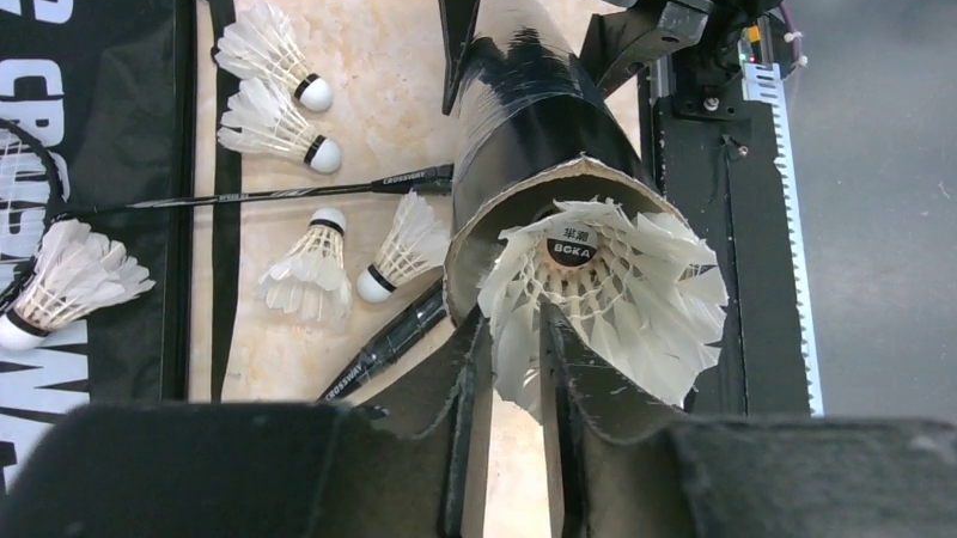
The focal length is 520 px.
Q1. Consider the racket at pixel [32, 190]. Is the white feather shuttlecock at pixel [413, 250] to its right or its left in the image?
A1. Right.

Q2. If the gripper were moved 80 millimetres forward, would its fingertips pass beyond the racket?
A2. No.

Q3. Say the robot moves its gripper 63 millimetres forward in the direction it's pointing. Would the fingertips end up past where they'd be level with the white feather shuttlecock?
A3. No.

